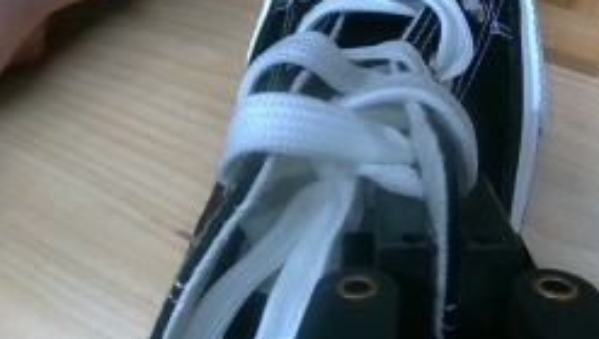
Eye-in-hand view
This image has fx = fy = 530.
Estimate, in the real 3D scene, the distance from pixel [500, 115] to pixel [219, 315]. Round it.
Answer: Straight line: 3 in.
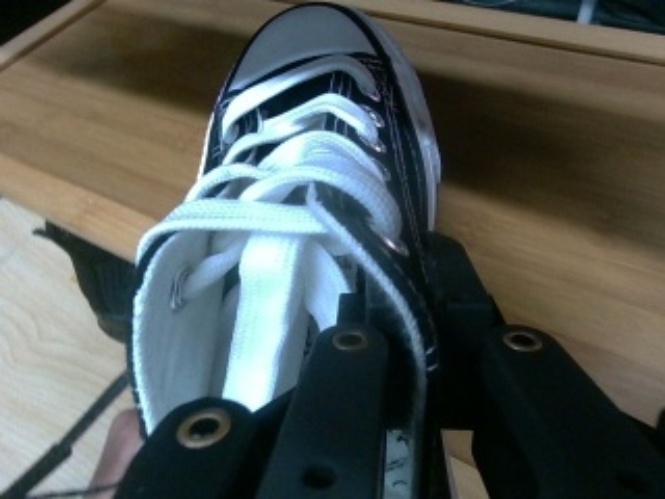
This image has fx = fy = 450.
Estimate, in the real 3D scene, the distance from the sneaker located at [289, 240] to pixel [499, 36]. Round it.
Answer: Straight line: 9 in.
